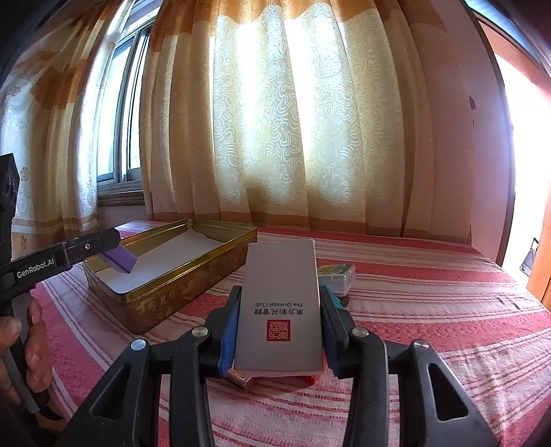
[INFO] measured depth of the surface at (276, 361): 8.2 cm
[INFO] range delta the surface at (298, 224) minus the surface at (350, 276): 32.6 cm
[INFO] the surface at (375, 186) vs the surface at (292, 284) farther: the surface at (375, 186)
